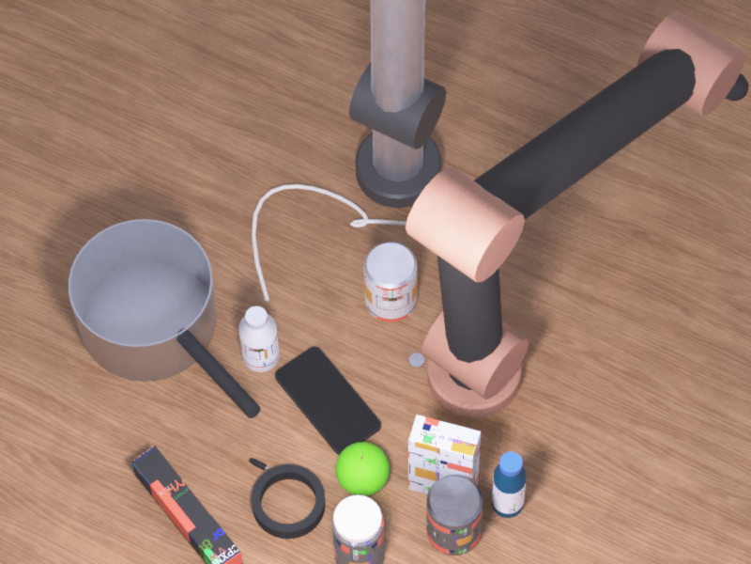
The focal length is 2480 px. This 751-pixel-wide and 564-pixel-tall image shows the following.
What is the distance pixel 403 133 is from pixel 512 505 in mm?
536

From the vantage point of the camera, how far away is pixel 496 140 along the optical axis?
144.54 inches

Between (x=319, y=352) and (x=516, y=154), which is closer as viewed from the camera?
(x=516, y=154)

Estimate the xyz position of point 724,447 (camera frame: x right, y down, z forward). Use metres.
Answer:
(0.482, 0.229, 3.432)

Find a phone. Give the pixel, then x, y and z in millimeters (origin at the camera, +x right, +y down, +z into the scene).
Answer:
(328, 399), at (-66, 164, 3466)

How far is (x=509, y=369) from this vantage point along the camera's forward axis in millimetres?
3405

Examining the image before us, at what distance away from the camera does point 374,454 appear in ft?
11.04

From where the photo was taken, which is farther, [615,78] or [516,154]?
[615,78]

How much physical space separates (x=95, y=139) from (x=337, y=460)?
0.65 metres

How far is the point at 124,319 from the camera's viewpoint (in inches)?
139.19

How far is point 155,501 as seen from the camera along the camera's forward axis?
11.176 feet

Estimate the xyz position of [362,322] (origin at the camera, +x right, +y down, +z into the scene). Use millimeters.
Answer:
(-18, 58, 3532)

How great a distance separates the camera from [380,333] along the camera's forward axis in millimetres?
3524

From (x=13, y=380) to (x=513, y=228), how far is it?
2.773ft

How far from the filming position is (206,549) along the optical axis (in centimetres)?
332.4

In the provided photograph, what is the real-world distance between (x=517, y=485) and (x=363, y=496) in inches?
8.22

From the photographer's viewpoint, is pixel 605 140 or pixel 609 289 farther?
pixel 609 289

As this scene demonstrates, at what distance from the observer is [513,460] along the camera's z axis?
10.753 ft
